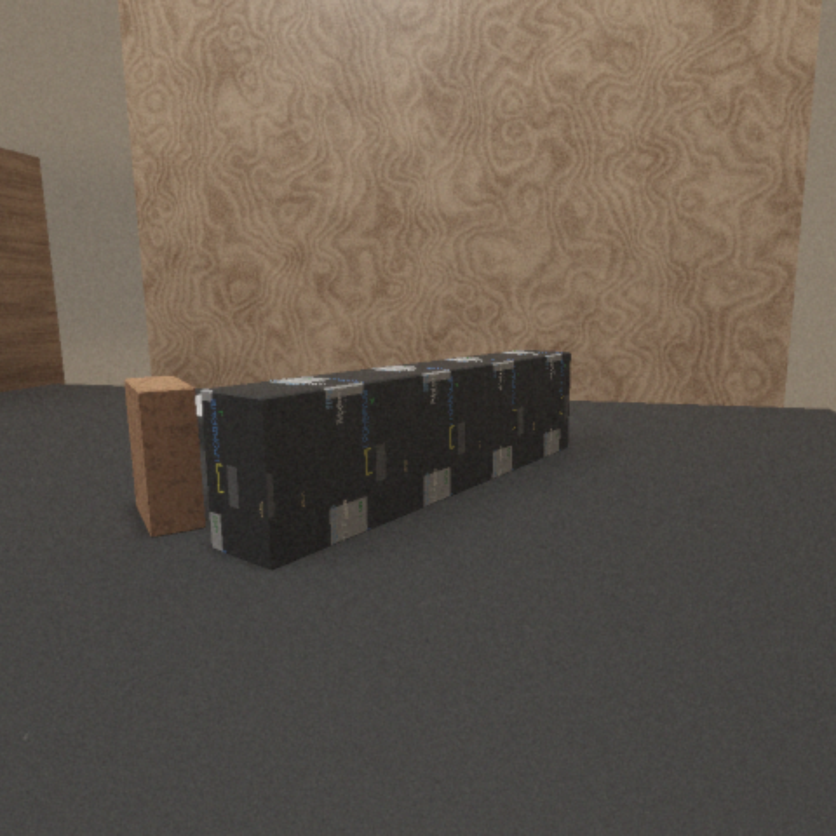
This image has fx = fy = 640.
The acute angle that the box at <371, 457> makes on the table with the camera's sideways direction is 50°.
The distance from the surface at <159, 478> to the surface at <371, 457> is 8.9cm.
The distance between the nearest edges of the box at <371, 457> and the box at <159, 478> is 2.4cm.
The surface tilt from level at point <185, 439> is 90°.
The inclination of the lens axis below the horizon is 11°.
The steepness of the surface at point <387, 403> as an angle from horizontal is 90°.
